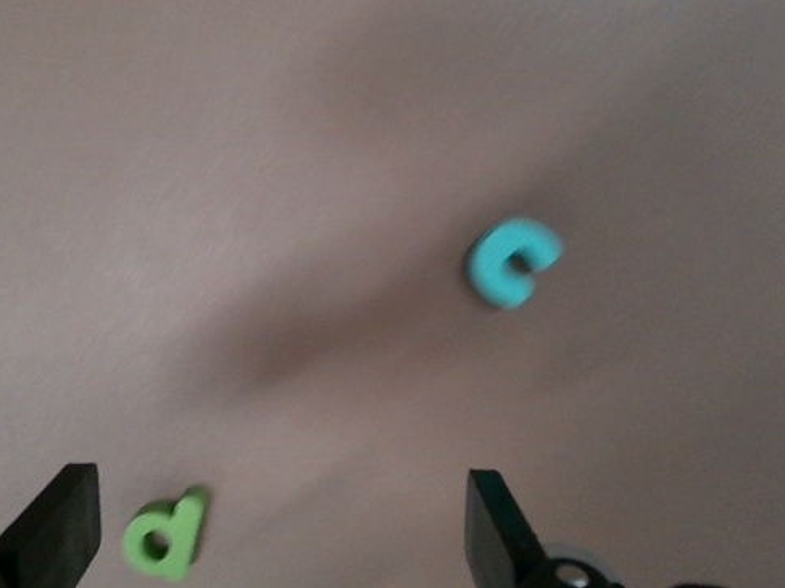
Ignore everything else; how wide is the small green letter seen at (168,532) (cm)?
2.4 centimetres

how far away is the small green letter seen at (168,532) from the teal letter seen at (515,263)
Measure in cm.
14.8 centimetres

